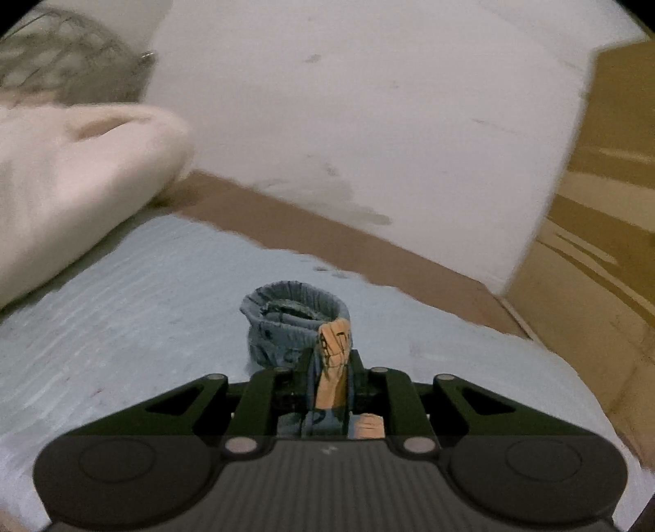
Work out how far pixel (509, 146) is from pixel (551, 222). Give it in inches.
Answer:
17.1 in
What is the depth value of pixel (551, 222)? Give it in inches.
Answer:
48.2 in
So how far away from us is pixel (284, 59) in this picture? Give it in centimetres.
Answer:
113.8 cm
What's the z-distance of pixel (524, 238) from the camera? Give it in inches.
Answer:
53.8 in
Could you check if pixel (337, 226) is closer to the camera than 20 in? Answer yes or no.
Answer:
no
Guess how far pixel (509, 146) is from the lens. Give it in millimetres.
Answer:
1203 mm
